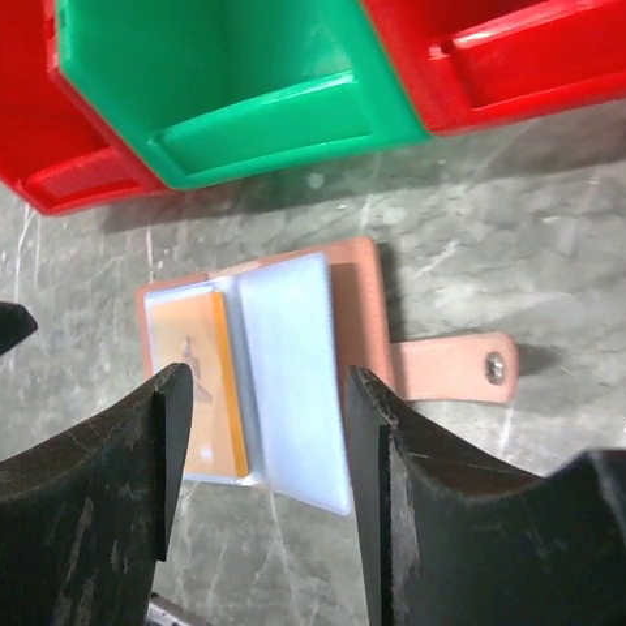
<question>If the gripper's shell got scuffed by the orange card located at (188, 329), which side, right or left in the camera's view, would the scuff most likely be on?</question>
<answer>Left.</answer>
<question>Suppose someone pokes the red bin located at (500, 59) so it slides right in the picture; does it go away from the centre or toward the centre of the frame?</question>
<answer>Away from the centre.</answer>
